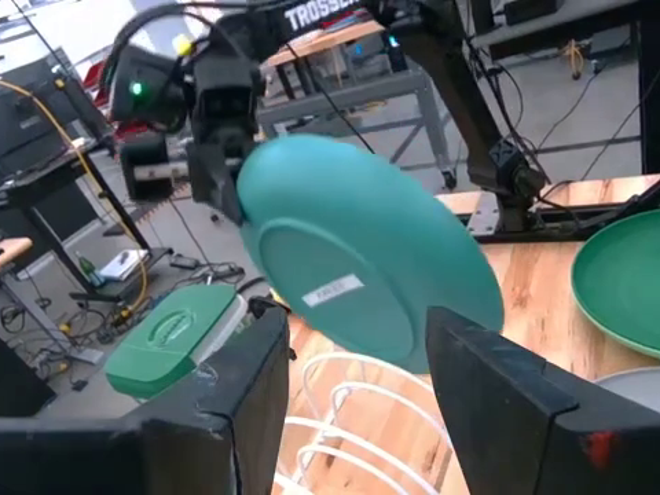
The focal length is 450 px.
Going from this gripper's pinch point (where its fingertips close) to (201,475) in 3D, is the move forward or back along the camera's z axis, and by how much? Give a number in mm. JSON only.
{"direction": "back", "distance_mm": 61}

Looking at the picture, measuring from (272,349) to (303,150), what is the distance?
0.25m

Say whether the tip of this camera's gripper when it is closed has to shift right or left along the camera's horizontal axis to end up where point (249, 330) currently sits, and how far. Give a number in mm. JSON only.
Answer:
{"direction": "left", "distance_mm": 23}

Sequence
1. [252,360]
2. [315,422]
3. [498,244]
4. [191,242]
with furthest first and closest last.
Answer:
[191,242] → [498,244] → [315,422] → [252,360]

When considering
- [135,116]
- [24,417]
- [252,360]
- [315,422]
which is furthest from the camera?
[24,417]

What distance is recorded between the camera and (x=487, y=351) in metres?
0.08

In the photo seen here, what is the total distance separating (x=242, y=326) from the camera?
0.56m

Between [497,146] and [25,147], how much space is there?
2763 mm

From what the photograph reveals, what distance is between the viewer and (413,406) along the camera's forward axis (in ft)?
1.78

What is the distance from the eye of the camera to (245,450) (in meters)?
0.07

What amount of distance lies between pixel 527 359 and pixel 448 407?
2.2 cm

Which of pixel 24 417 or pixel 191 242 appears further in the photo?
pixel 191 242

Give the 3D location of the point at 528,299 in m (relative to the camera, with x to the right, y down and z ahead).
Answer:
(0.282, 0.074, 0.639)

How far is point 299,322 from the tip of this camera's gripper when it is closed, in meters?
0.68

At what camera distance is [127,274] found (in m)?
3.08

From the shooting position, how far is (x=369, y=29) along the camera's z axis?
86.54 inches

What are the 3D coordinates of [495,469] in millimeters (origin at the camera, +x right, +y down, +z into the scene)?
(27, 36, 73)

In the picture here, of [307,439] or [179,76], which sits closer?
[179,76]

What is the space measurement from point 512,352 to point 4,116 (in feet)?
9.94

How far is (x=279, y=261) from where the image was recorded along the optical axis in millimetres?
366

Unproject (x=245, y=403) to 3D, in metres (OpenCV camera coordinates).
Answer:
(-0.012, 0.023, 0.064)

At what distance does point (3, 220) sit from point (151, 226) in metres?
1.16

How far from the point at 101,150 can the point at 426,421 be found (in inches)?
116.74

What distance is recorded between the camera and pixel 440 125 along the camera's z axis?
256.7 cm

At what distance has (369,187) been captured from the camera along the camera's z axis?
29.0cm

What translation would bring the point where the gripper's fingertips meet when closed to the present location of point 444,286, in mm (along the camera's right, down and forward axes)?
(67, 5, 180)
